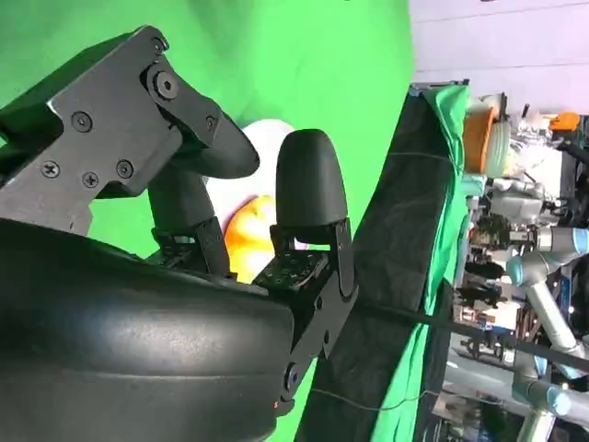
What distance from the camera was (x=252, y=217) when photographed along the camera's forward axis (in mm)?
334

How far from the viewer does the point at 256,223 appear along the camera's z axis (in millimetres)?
334

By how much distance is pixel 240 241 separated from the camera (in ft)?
1.059
